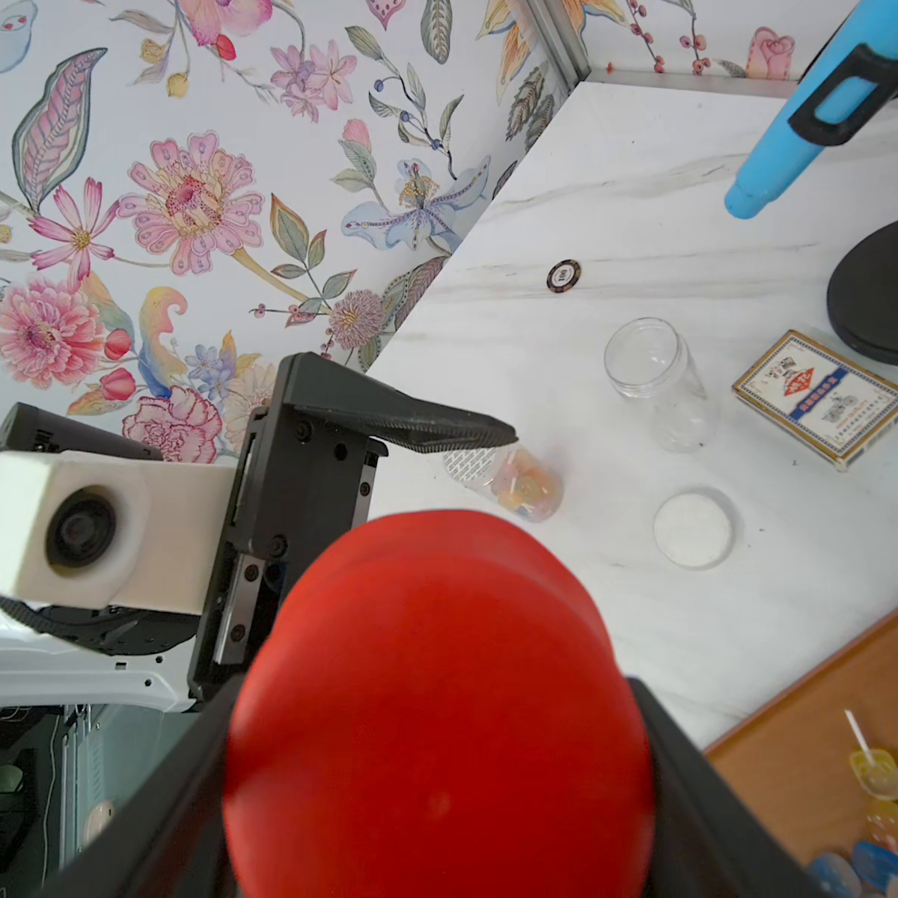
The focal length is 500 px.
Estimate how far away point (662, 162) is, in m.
0.552
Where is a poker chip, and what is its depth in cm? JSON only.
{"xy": [563, 274], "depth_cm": 58.1}
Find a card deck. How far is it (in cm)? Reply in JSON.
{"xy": [823, 397], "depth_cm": 35.9}
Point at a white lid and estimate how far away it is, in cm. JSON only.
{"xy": [694, 526], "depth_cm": 39.2}
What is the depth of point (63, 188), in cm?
52.7
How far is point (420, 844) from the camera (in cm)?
6.3
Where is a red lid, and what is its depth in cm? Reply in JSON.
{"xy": [438, 700], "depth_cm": 6.7}
